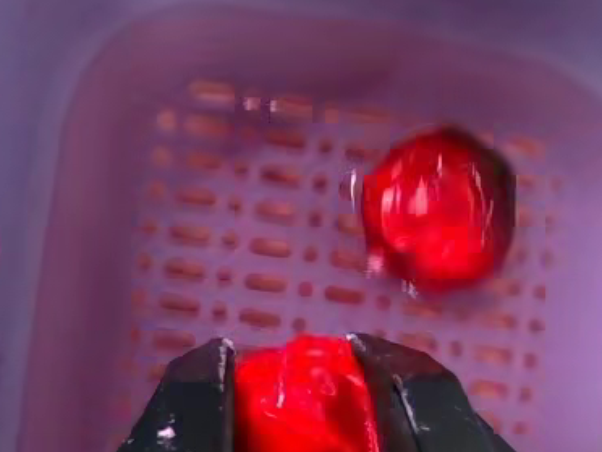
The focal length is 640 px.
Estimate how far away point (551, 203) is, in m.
0.143
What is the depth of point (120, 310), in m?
0.142
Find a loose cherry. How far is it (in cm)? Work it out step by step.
Pixel: (436, 208)
Edge pixels: (416, 134), (465, 287)
Apparent size = sqrt((465 - 416)**2 + (287 - 134)**2) = 161 px
True size ~ 3.5 cm
Depth = focal length * true size / apparent size = 640 * 3.5 / 161 = 13.9 cm
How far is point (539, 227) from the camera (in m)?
0.144
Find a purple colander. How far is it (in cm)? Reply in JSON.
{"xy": [26, 404], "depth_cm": 13.6}
